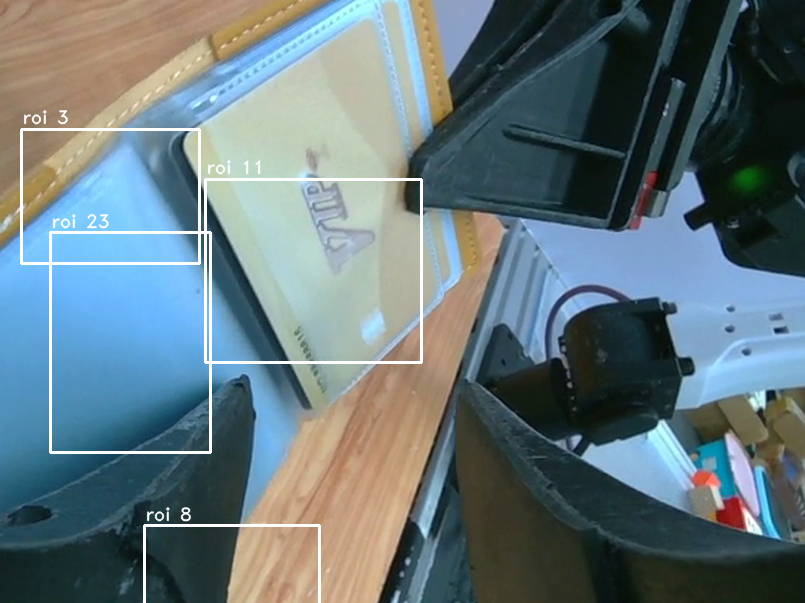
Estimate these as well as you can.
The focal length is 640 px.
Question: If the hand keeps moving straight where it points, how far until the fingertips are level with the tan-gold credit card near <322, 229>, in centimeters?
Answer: 3.1 cm

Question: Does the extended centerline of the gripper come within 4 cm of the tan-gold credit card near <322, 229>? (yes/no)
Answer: yes

